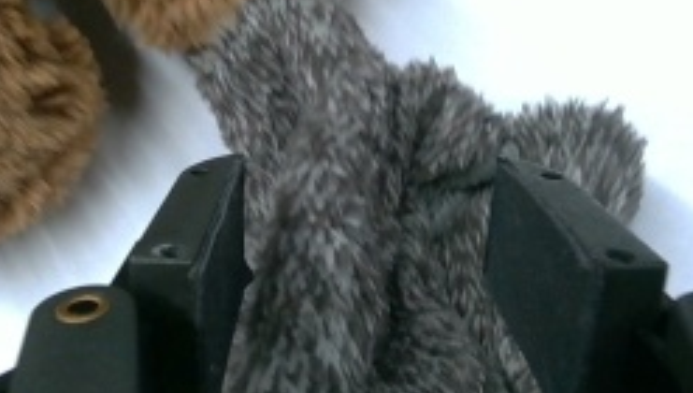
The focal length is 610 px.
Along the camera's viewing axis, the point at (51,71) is 0.165 m out.
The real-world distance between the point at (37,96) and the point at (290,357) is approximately 0.117 m.
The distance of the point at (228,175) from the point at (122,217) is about 0.101 m.
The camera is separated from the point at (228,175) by 0.094 m.
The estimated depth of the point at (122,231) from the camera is 0.179 m.
